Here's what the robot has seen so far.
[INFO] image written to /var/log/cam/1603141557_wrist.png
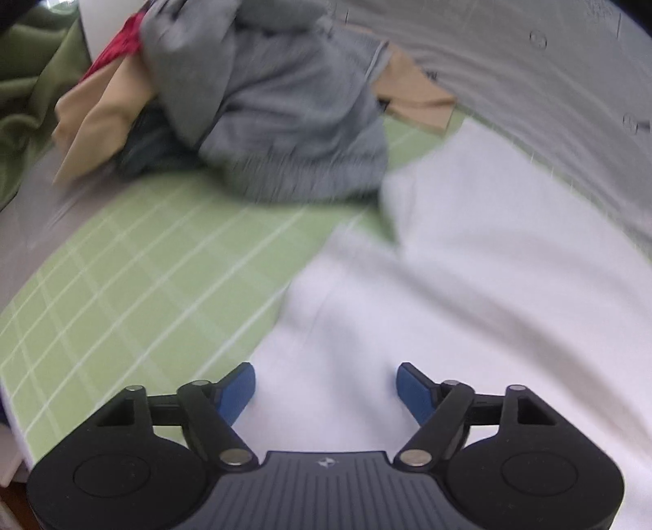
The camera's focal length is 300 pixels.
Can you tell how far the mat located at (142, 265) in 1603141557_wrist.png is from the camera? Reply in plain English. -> The photo places the mat located at (142, 265) in 1603141557_wrist.png at a depth of 21 centimetres.
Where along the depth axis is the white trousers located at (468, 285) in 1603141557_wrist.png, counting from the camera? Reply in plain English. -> From where the picture was taken, the white trousers located at (468, 285) in 1603141557_wrist.png is about 21 centimetres away.
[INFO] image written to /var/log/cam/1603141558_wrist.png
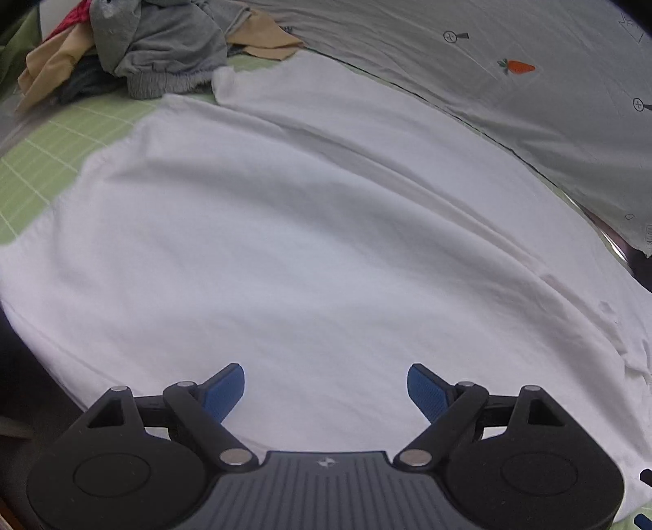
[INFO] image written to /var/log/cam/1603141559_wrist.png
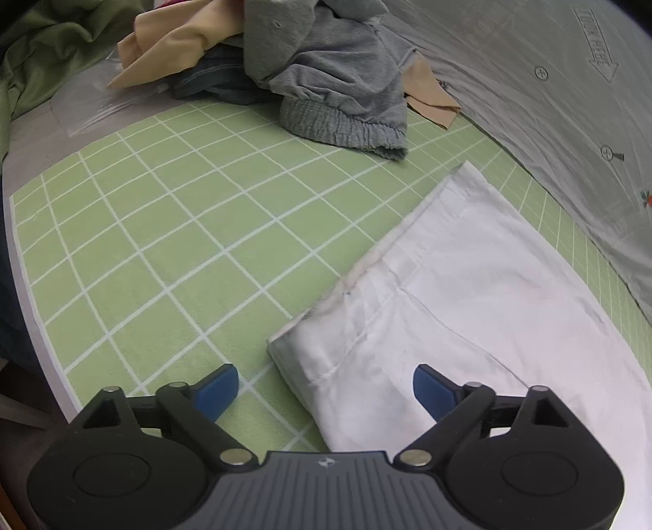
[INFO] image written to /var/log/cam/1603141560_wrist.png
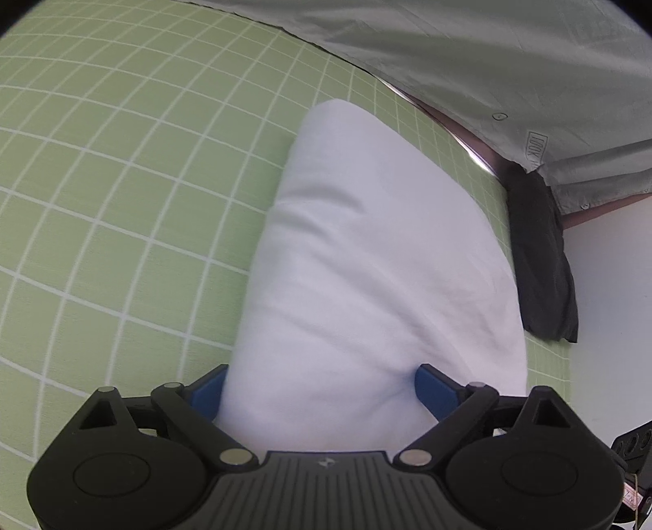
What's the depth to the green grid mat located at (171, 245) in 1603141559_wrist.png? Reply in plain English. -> The z-distance from the camera to the green grid mat located at (171, 245) in 1603141559_wrist.png is 18 centimetres.
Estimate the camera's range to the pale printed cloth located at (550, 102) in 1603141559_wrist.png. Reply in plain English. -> The estimated depth of the pale printed cloth located at (550, 102) in 1603141559_wrist.png from the camera is 35 centimetres.
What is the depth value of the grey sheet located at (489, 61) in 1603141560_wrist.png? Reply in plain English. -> The grey sheet located at (489, 61) in 1603141560_wrist.png appears at a camera distance of 30 centimetres.
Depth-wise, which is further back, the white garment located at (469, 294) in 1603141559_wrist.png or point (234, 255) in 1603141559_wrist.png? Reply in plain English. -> Of the white garment located at (469, 294) in 1603141559_wrist.png and point (234, 255) in 1603141559_wrist.png, the more distant from the viewpoint is the white garment located at (469, 294) in 1603141559_wrist.png.
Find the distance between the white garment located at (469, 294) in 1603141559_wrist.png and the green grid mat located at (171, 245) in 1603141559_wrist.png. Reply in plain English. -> Measured point to point, the white garment located at (469, 294) in 1603141559_wrist.png and the green grid mat located at (171, 245) in 1603141559_wrist.png are 23 centimetres apart.
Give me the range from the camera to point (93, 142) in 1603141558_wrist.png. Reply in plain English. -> The distance between the lens and point (93, 142) in 1603141558_wrist.png is 24 centimetres.
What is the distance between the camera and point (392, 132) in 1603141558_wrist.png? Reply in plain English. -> In camera coordinates, point (392, 132) in 1603141558_wrist.png has a depth of 35 centimetres.
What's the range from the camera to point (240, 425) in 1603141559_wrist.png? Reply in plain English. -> The photo places point (240, 425) in 1603141559_wrist.png at a depth of 14 centimetres.
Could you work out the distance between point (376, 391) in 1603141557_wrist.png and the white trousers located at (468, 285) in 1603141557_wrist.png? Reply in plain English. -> A string stretched from point (376, 391) in 1603141557_wrist.png to the white trousers located at (468, 285) in 1603141557_wrist.png would measure 11 centimetres.
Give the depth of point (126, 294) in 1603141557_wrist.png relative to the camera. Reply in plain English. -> Point (126, 294) in 1603141557_wrist.png appears at a camera distance of 19 centimetres.
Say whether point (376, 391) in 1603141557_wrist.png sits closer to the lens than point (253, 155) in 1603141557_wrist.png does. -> yes
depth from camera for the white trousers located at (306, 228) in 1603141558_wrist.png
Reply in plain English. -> The estimated depth of the white trousers located at (306, 228) in 1603141558_wrist.png from the camera is 24 centimetres.
